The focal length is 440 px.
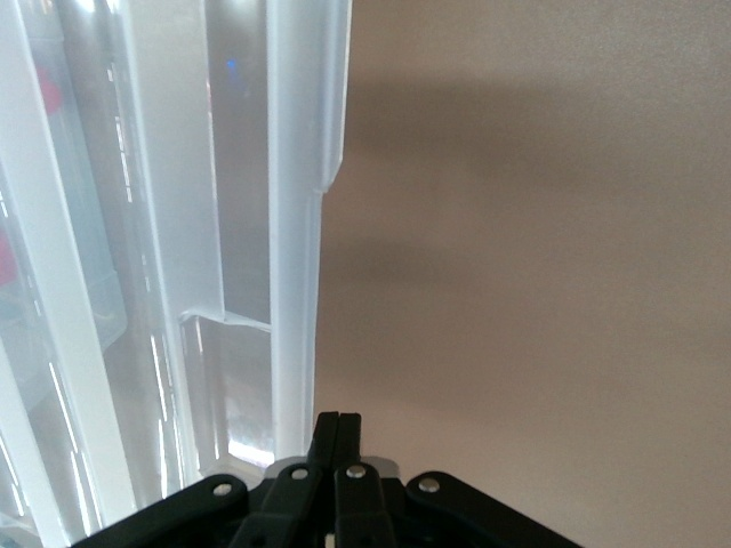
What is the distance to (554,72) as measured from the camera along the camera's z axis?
0.765ft

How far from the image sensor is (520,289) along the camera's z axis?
0.945 feet

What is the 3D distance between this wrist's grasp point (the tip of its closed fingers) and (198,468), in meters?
0.151

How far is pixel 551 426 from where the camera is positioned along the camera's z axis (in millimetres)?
321

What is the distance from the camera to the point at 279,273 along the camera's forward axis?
0.507 ft

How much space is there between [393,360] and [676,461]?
205 mm

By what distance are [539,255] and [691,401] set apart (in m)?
0.135

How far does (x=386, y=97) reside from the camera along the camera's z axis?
0.269 metres

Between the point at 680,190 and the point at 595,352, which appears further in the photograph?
the point at 595,352

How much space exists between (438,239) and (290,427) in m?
0.163

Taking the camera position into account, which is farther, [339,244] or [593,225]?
[339,244]

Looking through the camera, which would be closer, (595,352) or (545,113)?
(545,113)

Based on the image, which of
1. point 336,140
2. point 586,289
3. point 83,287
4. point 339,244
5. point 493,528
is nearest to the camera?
point 493,528

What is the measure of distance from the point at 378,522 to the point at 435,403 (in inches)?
10.63

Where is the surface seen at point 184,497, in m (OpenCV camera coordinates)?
(-0.045, 0.054, 0.106)

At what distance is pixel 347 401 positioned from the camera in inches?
15.04

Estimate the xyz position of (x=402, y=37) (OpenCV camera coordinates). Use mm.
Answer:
(20, -137, 252)

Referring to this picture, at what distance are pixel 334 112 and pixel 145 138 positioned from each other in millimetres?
132

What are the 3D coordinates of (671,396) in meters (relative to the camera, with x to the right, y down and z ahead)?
(0.194, 0.078, 0.281)

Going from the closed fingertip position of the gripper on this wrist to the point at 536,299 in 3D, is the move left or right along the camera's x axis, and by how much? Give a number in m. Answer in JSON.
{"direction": "right", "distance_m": 0.120}

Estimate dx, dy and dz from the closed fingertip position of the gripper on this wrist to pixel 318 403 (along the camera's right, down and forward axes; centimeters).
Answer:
(-3.4, 5.5, 23.2)

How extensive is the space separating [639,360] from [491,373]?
0.094 m

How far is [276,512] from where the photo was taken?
0.096 meters

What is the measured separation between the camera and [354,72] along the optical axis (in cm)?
26.9

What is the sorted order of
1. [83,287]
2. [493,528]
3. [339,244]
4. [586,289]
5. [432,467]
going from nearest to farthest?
1. [493,528]
2. [83,287]
3. [586,289]
4. [339,244]
5. [432,467]

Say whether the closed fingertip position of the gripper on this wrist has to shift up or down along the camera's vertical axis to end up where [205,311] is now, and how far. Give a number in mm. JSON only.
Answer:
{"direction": "up", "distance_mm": 39}

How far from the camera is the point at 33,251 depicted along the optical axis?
0.199m
